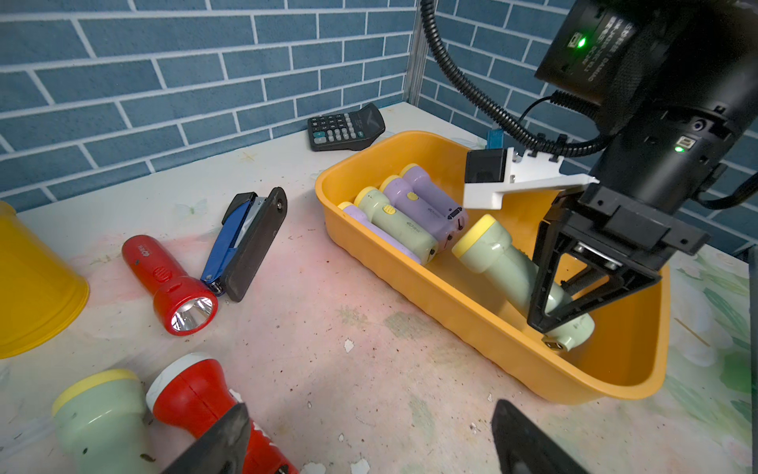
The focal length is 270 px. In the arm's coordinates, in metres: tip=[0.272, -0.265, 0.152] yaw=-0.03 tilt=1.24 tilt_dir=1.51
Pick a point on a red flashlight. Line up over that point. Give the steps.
Red flashlight: at (185, 303)
Spot straight below the gripper: (350, 470)
Offset right in the picture ≈ -0.151 m
Offset up in the picture ≈ 0.103 m
Picture right, in the arm's axes = (cos(yaw), sin(yaw)) = (cos(-0.03), sin(-0.03)) = (1.000, -0.030)
Picture up, in the arm's axes = (-sin(yaw), cos(yaw)) = (0.030, 1.000)
Move = offset right × picture right + offset up × picture up = -0.151 × (1.000, -0.030) + 0.103 × (0.030, 1.000) = (-0.148, 0.108) m
Goal = tip + move = (0.272, -0.265) + (-0.148, 0.108) = (0.124, -0.157) m
Distance to move = √((-0.148)² + 0.108²) = 0.183 m
Lined up to begin with (within 0.02 m)? 0.183 ≥ 0.02, so no
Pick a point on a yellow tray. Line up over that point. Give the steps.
Yellow tray: at (617, 366)
Spot straight below the gripper: (350, 470)
Offset right in the picture ≈ 0.227 m
Offset up in the picture ≈ 0.065 m
Picture right, in the arm's axes = (cos(yaw), sin(yaw)) = (cos(-0.03), sin(-0.03)) = (1.000, -0.030)
Picture up, in the arm's axes = (-sin(yaw), cos(yaw)) = (0.030, 1.000)
Move = offset right × picture right + offset up × picture up = 0.227 × (1.000, -0.030) + 0.065 × (0.030, 1.000) = (0.229, 0.058) m
Goal = tip + move = (0.272, -0.265) + (0.229, 0.058) = (0.501, -0.207) m
Distance to move = √(0.229² + 0.058²) = 0.236 m
Lined up to begin with (within 0.02 m)? 0.236 ≥ 0.02, so no
